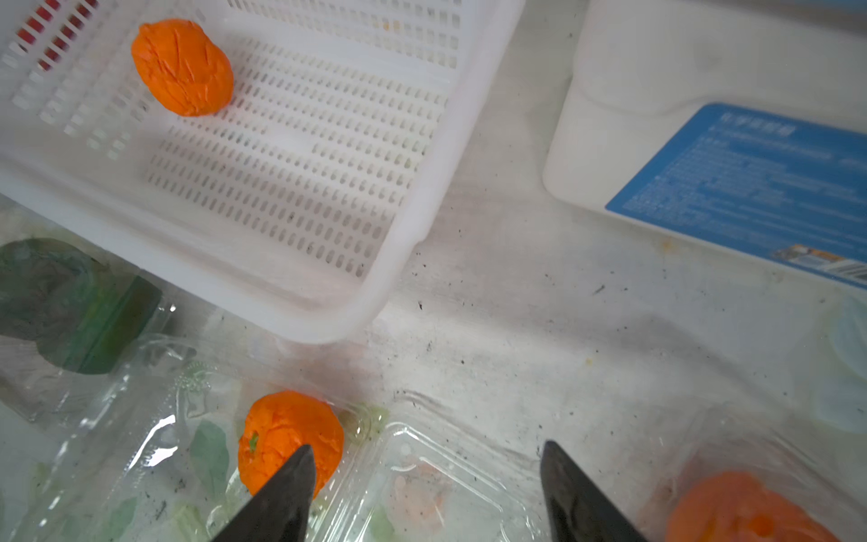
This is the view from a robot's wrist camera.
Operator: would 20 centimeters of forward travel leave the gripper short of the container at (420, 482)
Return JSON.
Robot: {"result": false}
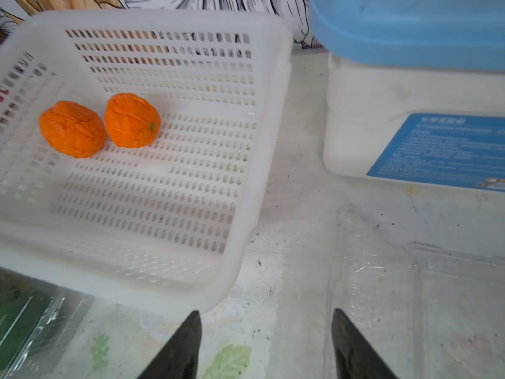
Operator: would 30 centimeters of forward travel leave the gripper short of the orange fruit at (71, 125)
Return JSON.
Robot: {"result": false}
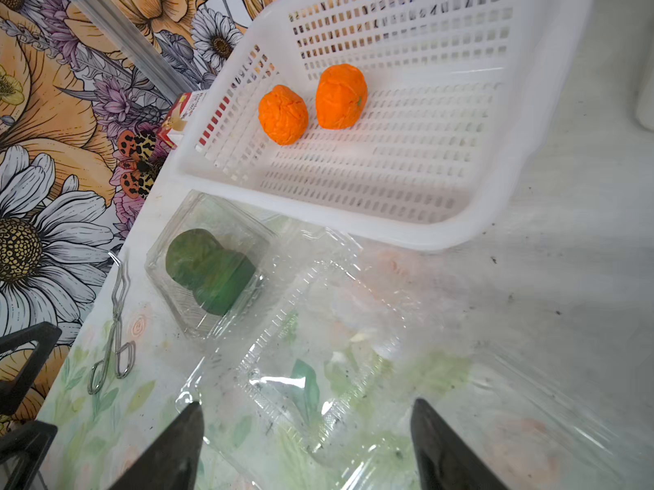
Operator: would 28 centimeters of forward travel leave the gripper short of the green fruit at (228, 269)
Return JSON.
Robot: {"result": false}
